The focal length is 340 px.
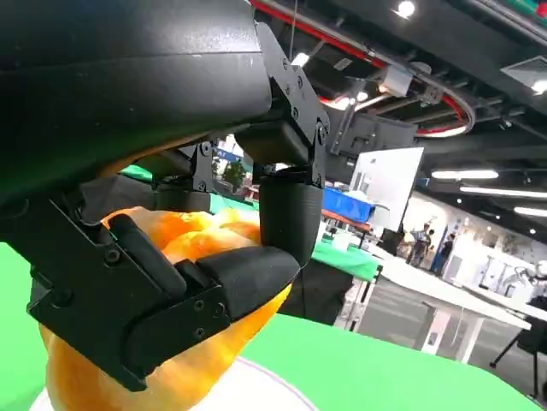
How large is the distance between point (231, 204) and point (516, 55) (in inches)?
132.38

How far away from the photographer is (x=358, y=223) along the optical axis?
1.17m

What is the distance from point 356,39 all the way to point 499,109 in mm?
1872

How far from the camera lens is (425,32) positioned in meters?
3.11

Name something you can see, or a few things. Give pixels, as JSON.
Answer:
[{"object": "bread", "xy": [192, 372]}]

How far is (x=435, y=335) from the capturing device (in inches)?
49.41

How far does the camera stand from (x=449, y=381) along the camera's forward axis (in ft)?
1.62

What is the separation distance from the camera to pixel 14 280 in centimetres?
34.5

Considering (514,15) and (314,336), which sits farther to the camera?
(514,15)

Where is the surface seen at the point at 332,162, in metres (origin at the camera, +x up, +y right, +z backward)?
(0.331, 0.399, -2.500)

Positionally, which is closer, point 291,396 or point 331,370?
point 291,396

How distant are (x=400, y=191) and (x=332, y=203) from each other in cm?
39.1

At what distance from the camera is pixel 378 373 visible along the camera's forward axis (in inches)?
17.24

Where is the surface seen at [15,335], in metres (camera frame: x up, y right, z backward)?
(-0.103, -0.209, -0.265)

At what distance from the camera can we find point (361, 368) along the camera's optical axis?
43.5 centimetres

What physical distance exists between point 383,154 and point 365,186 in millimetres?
173

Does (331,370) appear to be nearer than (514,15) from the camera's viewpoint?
Yes

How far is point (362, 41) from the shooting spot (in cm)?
364.3
